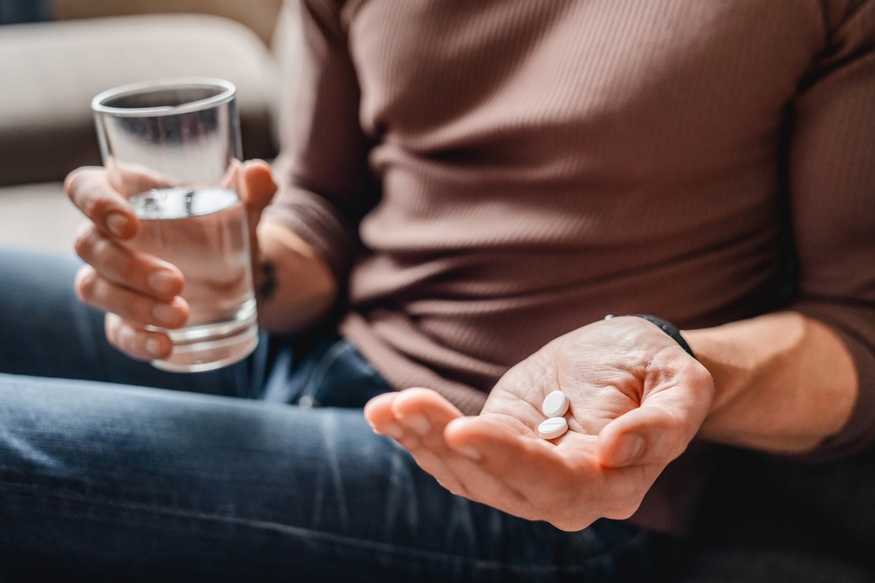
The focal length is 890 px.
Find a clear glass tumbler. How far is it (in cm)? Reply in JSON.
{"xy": [185, 206], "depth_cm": 41.2}
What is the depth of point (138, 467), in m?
0.409
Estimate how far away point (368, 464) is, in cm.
43.0
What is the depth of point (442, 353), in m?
0.465
